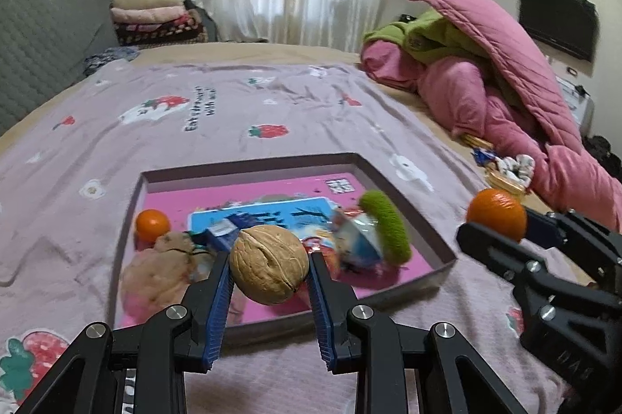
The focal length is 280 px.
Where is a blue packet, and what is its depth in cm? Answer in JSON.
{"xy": [223, 235], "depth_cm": 24.5}
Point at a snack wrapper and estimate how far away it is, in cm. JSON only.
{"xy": [355, 242], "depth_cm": 22.4}
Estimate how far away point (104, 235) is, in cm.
26.6
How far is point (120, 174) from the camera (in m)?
0.36
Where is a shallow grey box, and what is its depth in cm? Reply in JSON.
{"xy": [433, 246], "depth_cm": 24.5}
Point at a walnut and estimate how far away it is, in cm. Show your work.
Position in the image: (269, 265)
Endpoints: (231, 247), (304, 280)
Size in the image = sqrt((304 - 231)^2 + (280 - 247)^2) = 80 px
Real size: about 3.2 cm
Depth = focal length * real size / size in the image = 280 * 3.2 / 80 = 11.2 cm
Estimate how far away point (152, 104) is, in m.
0.58
